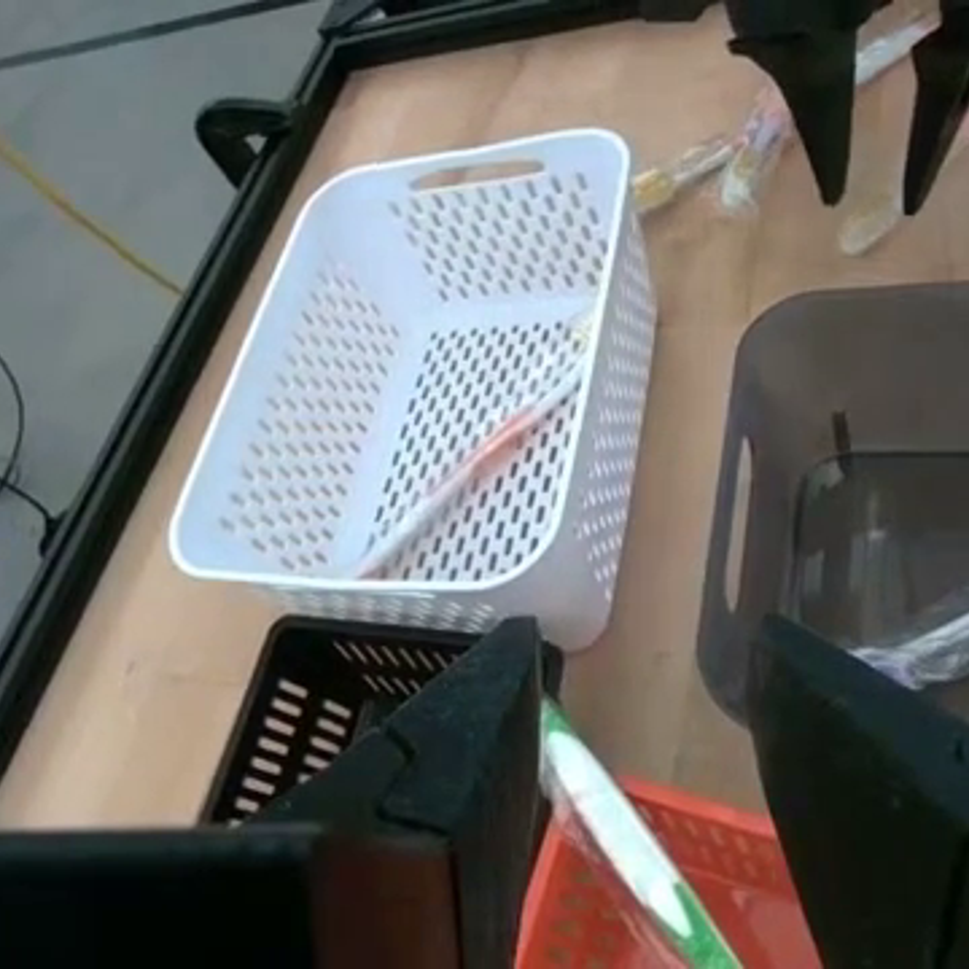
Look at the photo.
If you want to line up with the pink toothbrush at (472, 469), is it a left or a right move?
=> left
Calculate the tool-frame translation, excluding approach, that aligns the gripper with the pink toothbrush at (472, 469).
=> left: 4.6 cm and down: 6.1 cm
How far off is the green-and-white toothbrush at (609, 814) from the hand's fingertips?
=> 13.9 cm
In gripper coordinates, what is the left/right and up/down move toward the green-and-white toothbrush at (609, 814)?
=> right: 0.4 cm and down: 10.4 cm
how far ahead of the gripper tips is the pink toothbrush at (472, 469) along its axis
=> 25.2 cm
